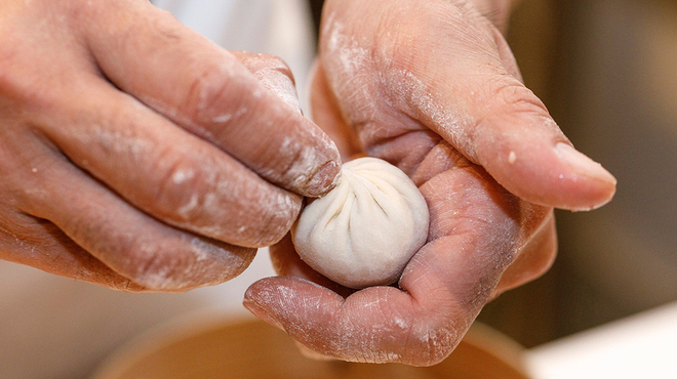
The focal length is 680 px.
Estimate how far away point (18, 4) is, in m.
0.157
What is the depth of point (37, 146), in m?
0.155
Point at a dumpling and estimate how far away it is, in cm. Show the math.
Pixel: (363, 225)
Edges: (313, 267), (413, 184)
Apparent size = sqrt((413 - 313)^2 + (267 - 184)^2) = 130 px
Actual size: about 3.7 cm
Depth = focal length * actual size / apparent size = 680 * 3.7 / 130 = 19.4 cm
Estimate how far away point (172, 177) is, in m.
0.148
